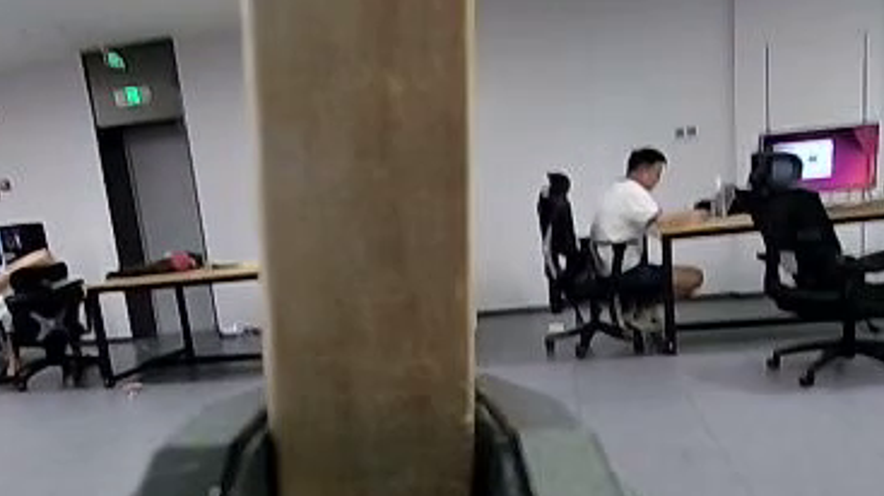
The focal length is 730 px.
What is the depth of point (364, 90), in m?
0.077
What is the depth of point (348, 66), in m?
0.077
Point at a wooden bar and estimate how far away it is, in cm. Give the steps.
Position in the image: (360, 1)
Edges: (268, 372), (473, 364)
Apparent size = √((473 - 268)² + (372 - 364)²) = 205 px
Physical size ≈ 2.3 cm
Depth = focal length · physical size / apparent size = 730 · 2.3 / 205 = 8.2 cm
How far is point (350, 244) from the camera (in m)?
0.079
